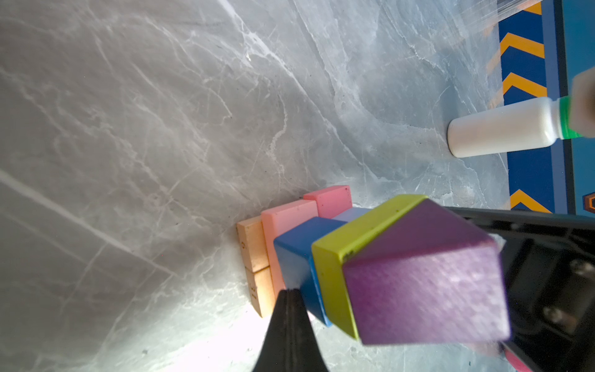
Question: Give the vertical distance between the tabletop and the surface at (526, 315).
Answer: About 9.9 centimetres

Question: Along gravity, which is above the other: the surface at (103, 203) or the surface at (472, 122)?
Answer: The surface at (472, 122)

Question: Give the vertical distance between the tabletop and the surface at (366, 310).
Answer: About 8.0 centimetres

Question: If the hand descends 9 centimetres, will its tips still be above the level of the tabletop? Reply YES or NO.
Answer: NO

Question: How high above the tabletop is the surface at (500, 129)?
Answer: About 5.2 centimetres

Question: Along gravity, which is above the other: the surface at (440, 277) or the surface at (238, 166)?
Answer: The surface at (440, 277)

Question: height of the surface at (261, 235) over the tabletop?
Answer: About 1.5 centimetres

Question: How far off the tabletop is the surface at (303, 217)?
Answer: About 3.0 centimetres

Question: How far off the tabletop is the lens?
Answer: About 12.3 centimetres

